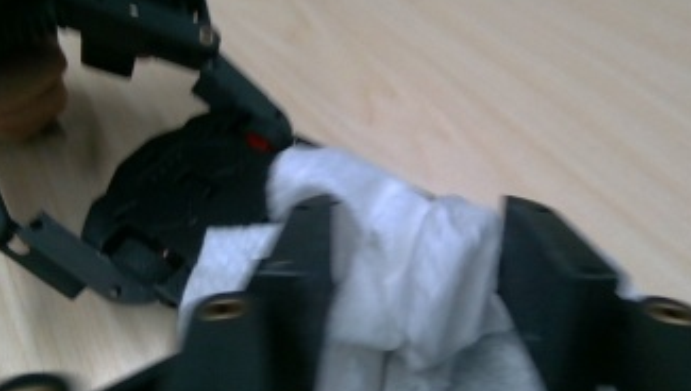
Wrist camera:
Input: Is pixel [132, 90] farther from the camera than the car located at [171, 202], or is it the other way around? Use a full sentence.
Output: Between pixel [132, 90] and the car located at [171, 202], the greater distance from the camera belongs to pixel [132, 90].
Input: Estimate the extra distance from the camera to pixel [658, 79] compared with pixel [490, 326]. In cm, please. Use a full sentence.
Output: Seen from the camera, pixel [658, 79] lies further off than pixel [490, 326] by about 13.3 cm.
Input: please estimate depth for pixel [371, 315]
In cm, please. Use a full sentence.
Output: The depth of pixel [371, 315] is 8.9 cm.
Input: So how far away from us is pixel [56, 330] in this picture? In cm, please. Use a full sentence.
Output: Relative to the camera, pixel [56, 330] sits at a depth of 15.6 cm.
